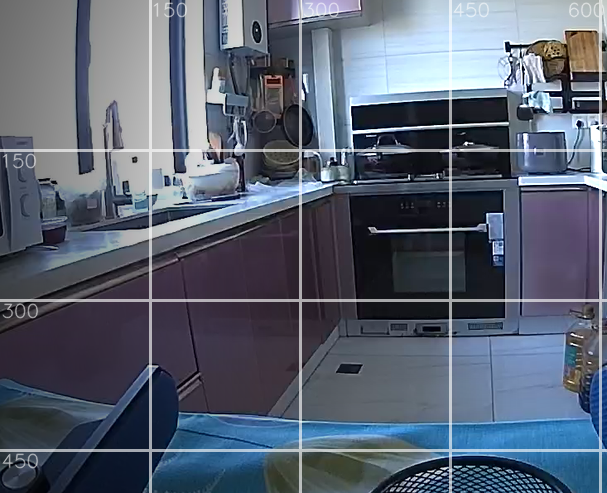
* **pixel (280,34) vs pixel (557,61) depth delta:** 0.47 m
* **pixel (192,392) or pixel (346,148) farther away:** pixel (346,148)
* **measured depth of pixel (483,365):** 2.14 m
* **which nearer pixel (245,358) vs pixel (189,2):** pixel (245,358)
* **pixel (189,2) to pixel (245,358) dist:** 1.86 m
